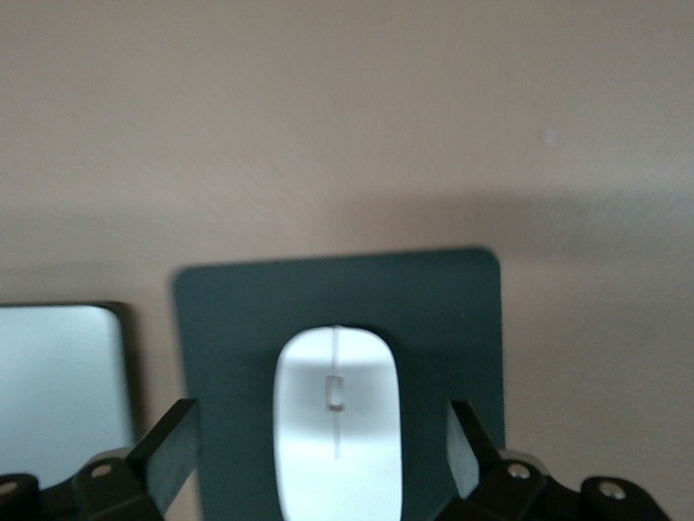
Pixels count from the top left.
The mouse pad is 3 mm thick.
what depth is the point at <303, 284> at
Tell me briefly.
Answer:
It's roughly 0.204 m from the lens.
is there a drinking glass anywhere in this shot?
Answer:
No, there's no drinking glass in view.
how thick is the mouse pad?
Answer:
The mouse pad is 3 mm thick.
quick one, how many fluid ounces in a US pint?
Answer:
A US pint is 16 US fluid ounces.
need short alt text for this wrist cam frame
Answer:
Gripper over a white mouse on a dark pad
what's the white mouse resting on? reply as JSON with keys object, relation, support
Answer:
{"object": "white mouse", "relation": "on", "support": "dark mouse pad"}
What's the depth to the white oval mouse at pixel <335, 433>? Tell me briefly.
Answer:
0.197 m, roughly.
